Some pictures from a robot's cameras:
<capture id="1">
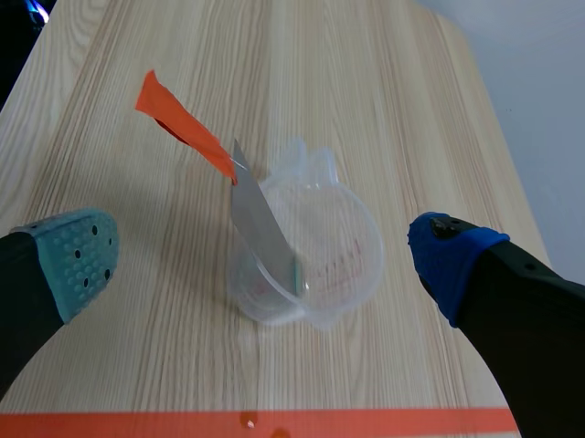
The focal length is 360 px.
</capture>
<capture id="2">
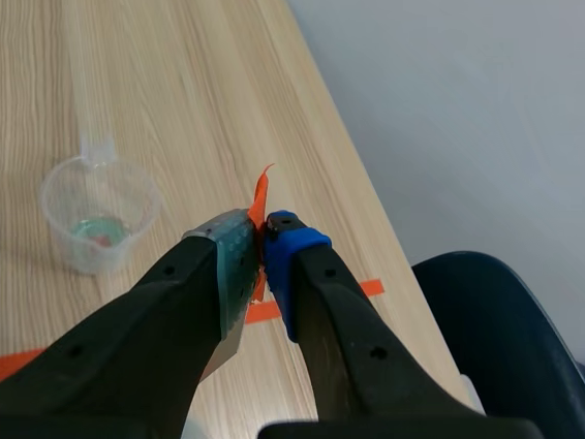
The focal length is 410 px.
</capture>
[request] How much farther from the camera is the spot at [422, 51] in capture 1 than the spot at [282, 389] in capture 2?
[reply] 0.145 m.
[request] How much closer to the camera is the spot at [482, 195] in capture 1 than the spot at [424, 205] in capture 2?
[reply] 0.699 m.
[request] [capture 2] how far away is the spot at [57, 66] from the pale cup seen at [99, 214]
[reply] 0.216 m.
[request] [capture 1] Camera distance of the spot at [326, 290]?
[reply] 0.301 m.
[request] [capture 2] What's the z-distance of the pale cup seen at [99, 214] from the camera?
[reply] 0.426 m.
